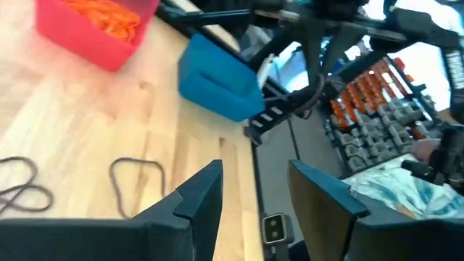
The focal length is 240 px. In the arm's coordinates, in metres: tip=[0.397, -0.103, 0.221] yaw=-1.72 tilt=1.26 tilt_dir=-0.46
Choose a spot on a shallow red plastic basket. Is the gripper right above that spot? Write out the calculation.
Shallow red plastic basket: at (63, 25)
Where the gripper would land: below the picture
Error right in the picture ≈ -0.154 m
Error up in the picture ≈ 0.244 m
Picture right, in the arm's axes = (cos(yaw), sin(yaw)) = (cos(-1.72), sin(-1.72)) = (-0.149, -0.989)
Picture up, in the arm's axes = (-sin(yaw), cos(yaw)) = (0.989, -0.149)
Move = error right · picture right + error up · picture up = -0.154 · (-0.149, -0.989) + 0.244 · (0.989, -0.149) = (0.264, 0.116) m
New position = tip + move = (0.397, -0.103) + (0.264, 0.116) = (0.661, 0.013) m
Distance to move = √(0.264² + 0.116²) = 0.288 m
Lined up (within 0.02 m)? 0.288 ≥ 0.02, so no
